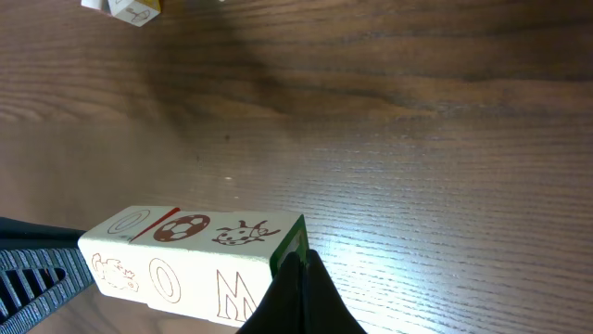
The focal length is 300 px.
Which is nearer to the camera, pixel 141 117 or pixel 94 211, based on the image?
pixel 141 117

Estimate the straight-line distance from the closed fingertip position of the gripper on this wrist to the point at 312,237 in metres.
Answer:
0.139

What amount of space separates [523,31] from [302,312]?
195 mm

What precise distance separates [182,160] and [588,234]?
0.293m

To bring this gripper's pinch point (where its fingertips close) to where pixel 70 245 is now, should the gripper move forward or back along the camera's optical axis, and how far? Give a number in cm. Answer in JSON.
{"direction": "forward", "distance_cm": 3.4}

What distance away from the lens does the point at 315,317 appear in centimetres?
5.9

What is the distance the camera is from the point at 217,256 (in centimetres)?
9.5

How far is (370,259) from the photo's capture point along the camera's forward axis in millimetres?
214

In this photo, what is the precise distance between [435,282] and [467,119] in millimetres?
107

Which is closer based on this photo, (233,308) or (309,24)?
(233,308)

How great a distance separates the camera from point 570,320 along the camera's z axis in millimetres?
168

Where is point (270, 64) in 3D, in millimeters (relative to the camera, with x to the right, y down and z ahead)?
(-19, -79, 235)

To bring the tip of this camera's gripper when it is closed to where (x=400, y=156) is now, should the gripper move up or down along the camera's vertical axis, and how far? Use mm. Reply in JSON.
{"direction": "up", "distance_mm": 41}

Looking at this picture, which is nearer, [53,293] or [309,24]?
[53,293]

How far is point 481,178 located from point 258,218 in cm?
14.4

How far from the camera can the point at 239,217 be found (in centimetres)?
11.6

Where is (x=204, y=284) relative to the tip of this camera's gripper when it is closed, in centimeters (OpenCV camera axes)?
(-3.0, 0.5, 0.5)

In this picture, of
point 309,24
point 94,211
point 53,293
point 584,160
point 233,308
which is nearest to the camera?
point 233,308

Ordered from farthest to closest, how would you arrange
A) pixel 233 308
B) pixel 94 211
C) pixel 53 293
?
pixel 94 211 > pixel 53 293 > pixel 233 308

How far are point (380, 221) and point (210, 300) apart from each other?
0.456ft

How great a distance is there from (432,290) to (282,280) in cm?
16.4

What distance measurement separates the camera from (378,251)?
0.692 feet

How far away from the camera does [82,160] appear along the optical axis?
0.346 meters

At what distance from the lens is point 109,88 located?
0.317 metres

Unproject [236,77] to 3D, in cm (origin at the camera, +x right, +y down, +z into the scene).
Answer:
(-4.7, -7.3, 24.9)

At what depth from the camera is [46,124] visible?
0.373m

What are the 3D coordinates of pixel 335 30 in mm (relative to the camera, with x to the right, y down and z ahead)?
(30, -95, 211)
